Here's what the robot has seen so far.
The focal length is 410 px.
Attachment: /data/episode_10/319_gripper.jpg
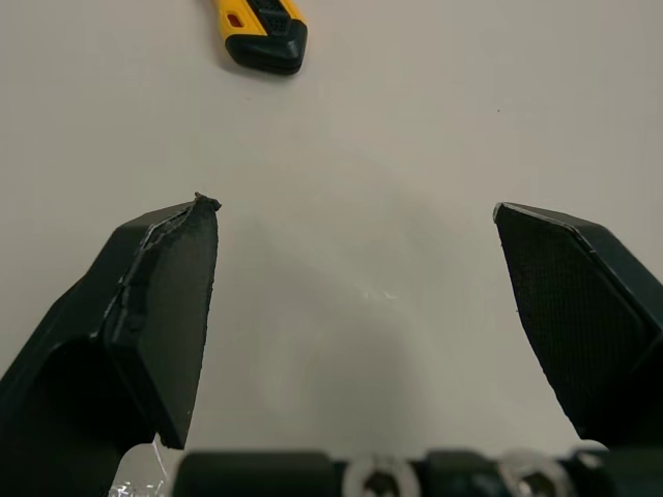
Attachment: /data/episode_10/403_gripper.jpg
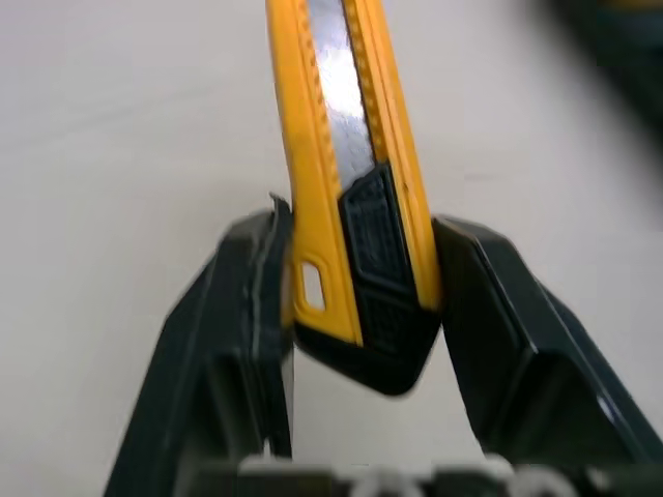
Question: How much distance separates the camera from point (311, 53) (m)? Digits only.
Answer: 0.100

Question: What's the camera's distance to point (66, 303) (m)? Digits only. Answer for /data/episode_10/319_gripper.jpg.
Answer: 0.056

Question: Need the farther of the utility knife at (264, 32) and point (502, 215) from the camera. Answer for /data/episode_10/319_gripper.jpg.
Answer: utility knife at (264, 32)

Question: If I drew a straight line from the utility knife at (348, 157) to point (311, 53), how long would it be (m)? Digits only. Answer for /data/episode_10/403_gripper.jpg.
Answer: 0.030

